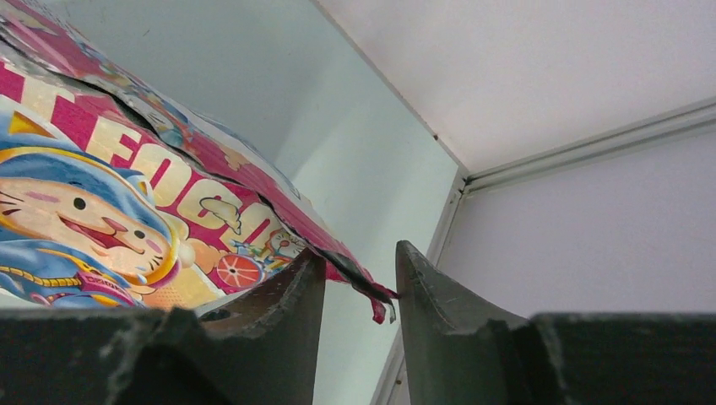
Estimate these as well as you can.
Prompt: For this image, is the surface at (x=536, y=27) less than 700 mm away from the camera? Return a boolean.
Response: true

Prompt: What's the range from the camera to the surface at (x=197, y=274)? Use a full sentence.
Response: By my estimate, the surface at (x=197, y=274) is 171 mm from the camera.

Prompt: Please report the distance between the lens and the surface at (x=160, y=73). Use a full sentence.
Response: The depth at the surface at (x=160, y=73) is 391 mm.

Prompt: Is the surface at (x=270, y=250) nearer the camera than the surface at (x=652, y=284) is? Return a boolean.
Response: true

Prompt: Say the depth of the surface at (x=466, y=300). Use a full sentence.
Response: The camera is separated from the surface at (x=466, y=300) by 84 mm.

